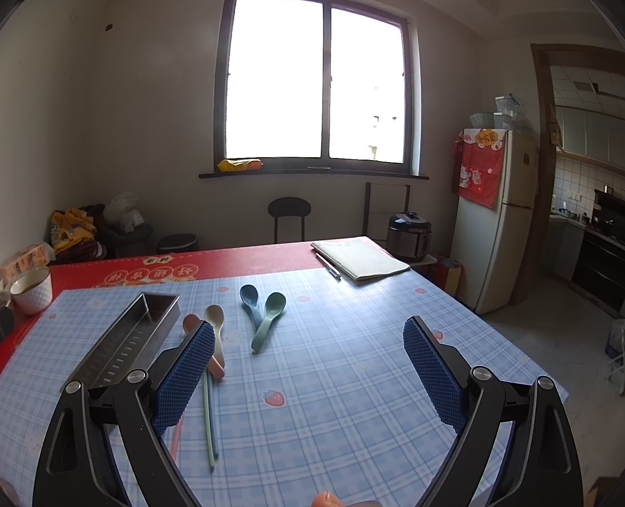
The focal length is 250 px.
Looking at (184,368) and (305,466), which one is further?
(305,466)

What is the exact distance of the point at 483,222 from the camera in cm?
150.4

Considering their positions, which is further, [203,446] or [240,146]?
[240,146]

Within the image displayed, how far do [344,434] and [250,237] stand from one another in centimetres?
136.5

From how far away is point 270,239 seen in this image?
60.87 inches

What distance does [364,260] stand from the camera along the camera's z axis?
690 mm

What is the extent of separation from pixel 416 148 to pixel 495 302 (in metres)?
1.358

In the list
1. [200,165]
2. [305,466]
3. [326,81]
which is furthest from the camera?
[326,81]

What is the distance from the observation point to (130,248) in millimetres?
1169

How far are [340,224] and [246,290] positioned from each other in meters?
1.233

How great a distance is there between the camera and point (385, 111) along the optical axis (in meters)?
1.654

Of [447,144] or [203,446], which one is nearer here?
[203,446]

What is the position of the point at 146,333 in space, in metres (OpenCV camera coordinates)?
(-0.299, 0.144, 0.372)

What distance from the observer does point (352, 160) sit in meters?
1.664

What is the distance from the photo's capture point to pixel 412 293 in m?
0.542

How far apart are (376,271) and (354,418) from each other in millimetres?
411

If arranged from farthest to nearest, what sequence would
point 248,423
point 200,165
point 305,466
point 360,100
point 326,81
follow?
point 360,100, point 326,81, point 200,165, point 248,423, point 305,466

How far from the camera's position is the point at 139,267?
2.039 feet

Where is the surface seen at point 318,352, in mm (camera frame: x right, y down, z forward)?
(9, 153, 372)

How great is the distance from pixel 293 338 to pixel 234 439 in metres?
0.204

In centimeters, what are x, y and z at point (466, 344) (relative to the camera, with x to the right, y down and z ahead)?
(27.1, 15.8, 36.7)

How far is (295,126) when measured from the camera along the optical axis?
1.503 m

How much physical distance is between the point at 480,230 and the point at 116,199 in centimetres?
227.9
